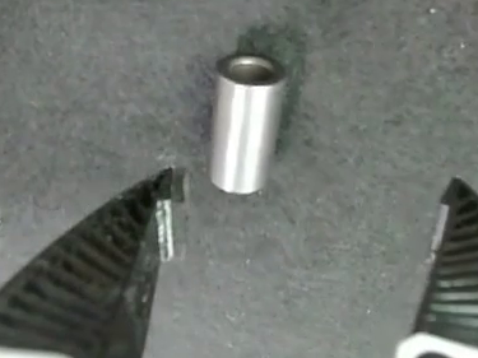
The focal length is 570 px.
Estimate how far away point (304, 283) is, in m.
0.188
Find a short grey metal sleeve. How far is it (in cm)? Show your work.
Pixel: (249, 121)
Edges: (241, 194), (253, 53)
Size in pixels = √((253 - 241)² + (194 - 53)²) = 142 px
Actual size ≈ 3.8 cm
Depth = focal length · actual size / size in pixels = 570 · 3.8 / 142 = 15.3 cm
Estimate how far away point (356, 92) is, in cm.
14.9
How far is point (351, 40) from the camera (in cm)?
14.3
